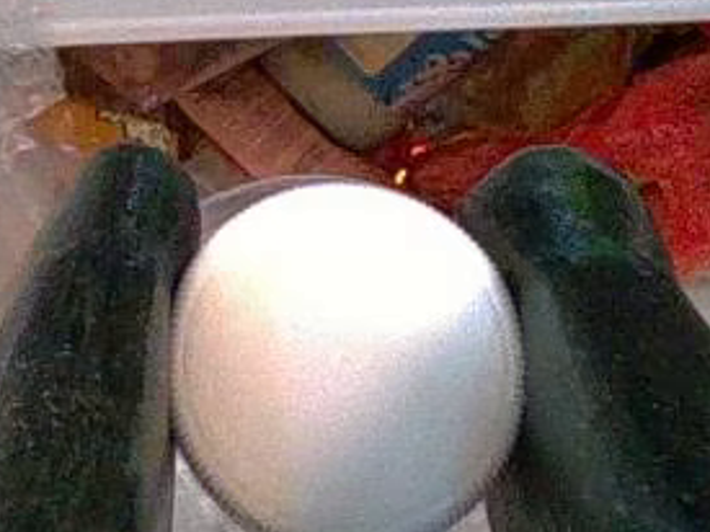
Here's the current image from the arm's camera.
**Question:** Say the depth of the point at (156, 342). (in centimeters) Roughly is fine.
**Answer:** approx. 7 centimeters

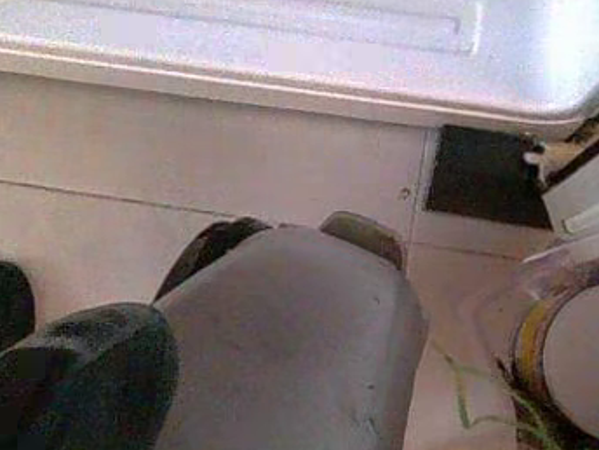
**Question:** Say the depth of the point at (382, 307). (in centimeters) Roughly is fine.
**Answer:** approx. 17 centimeters

